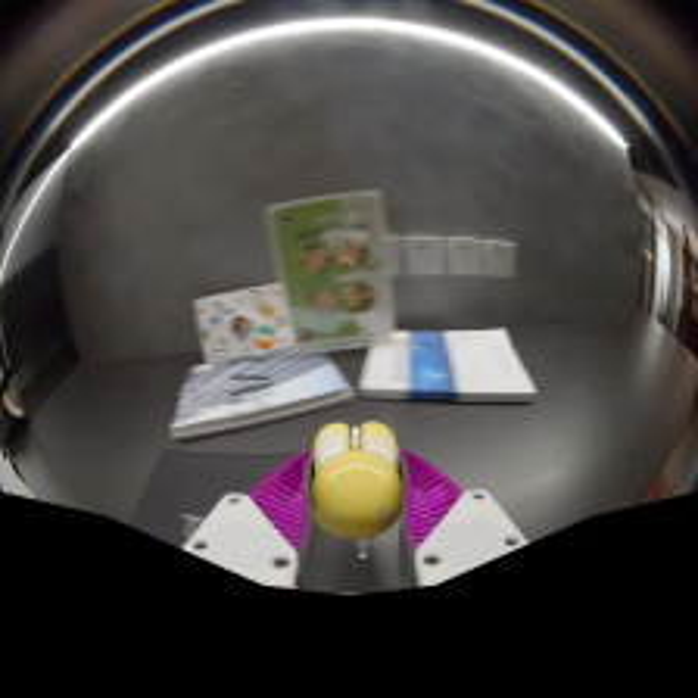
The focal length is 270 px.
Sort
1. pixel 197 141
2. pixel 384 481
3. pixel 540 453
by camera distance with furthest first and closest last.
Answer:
pixel 197 141
pixel 540 453
pixel 384 481

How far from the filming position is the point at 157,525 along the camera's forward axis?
0.206 metres

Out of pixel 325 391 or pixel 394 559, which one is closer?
pixel 394 559

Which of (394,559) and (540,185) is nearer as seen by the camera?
(394,559)

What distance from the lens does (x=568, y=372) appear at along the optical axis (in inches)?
17.63

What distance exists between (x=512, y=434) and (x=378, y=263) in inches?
15.03

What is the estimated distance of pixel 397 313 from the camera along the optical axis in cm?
63.0

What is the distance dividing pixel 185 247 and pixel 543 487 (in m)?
0.806

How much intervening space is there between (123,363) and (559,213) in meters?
1.349

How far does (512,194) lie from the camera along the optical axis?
0.504 m

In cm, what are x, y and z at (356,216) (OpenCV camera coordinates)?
(1.3, -24.1, 46.0)

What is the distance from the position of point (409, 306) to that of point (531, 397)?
0.346 m

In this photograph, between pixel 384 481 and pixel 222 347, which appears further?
pixel 222 347

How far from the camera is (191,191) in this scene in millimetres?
469

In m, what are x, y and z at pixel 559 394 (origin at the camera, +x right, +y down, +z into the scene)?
(0.395, 0.087, 0.392)

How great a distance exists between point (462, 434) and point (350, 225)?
400 mm

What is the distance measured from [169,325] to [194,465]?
0.451 metres

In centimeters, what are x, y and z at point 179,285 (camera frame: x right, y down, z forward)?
(-41.9, -15.5, 56.3)

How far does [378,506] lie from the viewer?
0.379ft

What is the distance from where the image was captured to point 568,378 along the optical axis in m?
0.427

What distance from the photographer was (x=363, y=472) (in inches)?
4.84

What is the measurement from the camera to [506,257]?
571 millimetres

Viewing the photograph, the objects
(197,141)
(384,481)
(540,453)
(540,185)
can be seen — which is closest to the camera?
(384,481)
